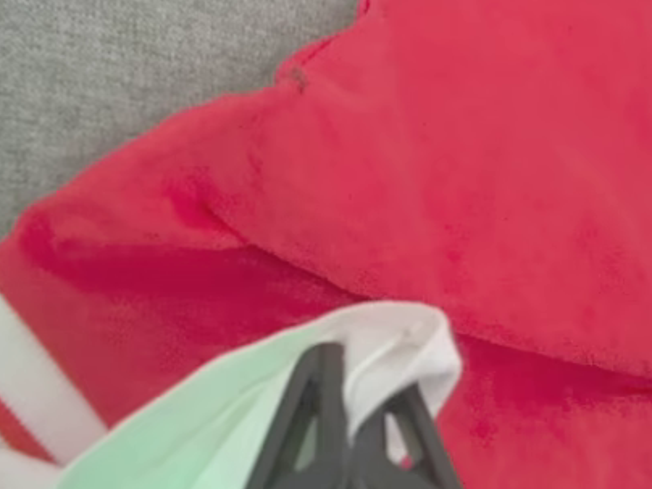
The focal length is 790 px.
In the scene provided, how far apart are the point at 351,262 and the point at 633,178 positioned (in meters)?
0.076

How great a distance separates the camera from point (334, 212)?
14.3 cm

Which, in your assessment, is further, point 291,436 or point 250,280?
point 250,280

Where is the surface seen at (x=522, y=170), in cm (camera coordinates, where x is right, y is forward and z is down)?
(4.2, 16.6, -1.6)

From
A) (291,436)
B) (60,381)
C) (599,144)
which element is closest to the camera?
(291,436)

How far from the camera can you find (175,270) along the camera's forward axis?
0.140 metres

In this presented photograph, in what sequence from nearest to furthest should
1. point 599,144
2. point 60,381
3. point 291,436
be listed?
point 291,436
point 60,381
point 599,144

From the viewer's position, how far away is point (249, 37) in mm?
166

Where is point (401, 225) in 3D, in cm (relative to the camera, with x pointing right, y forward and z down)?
(1.4, 14.9, -0.4)

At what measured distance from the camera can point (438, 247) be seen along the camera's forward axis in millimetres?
153

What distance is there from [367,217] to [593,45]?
8.0 centimetres

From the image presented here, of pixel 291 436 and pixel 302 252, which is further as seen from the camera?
pixel 302 252

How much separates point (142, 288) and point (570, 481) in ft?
0.297

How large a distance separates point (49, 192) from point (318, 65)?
2.16 inches

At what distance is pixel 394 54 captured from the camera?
0.533 ft

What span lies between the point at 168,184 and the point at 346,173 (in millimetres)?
32

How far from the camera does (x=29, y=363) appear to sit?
133 millimetres

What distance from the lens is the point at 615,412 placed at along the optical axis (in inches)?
6.49

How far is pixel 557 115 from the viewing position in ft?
0.571

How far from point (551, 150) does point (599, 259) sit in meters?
0.026

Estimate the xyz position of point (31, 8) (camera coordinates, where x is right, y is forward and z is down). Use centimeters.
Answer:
(-5.5, 15.1, -4.4)

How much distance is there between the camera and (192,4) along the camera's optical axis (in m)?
0.163
